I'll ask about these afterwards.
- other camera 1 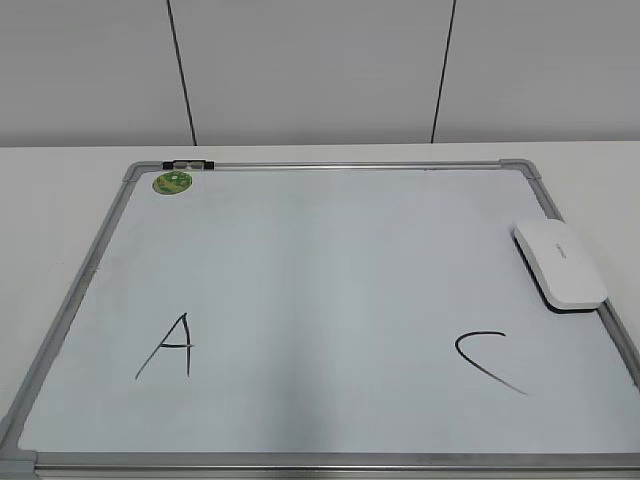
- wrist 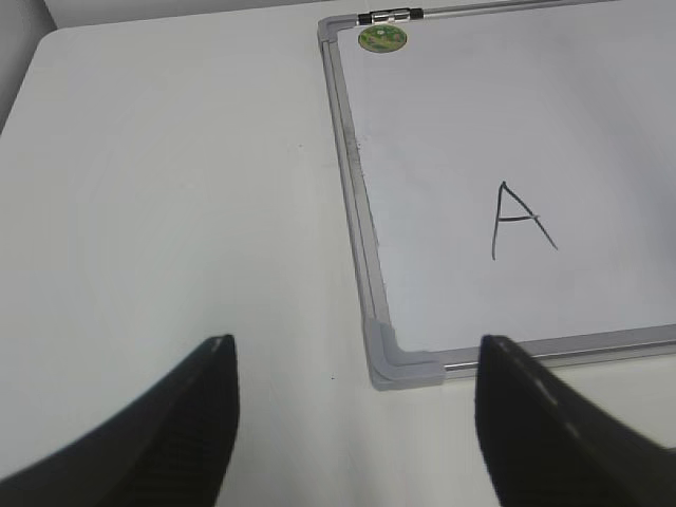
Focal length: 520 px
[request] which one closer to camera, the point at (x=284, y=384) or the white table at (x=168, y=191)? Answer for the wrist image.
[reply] the point at (x=284, y=384)
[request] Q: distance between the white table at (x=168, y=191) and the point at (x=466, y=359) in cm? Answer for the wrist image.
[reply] 29.3 centimetres
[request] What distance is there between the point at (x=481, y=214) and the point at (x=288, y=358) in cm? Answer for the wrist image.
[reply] 19.4 centimetres
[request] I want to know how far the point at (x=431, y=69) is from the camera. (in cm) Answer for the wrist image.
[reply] 55.5 centimetres
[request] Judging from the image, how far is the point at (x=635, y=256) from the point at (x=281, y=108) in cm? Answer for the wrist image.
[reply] 34.8 centimetres
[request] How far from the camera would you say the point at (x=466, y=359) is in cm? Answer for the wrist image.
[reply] 34.8 centimetres
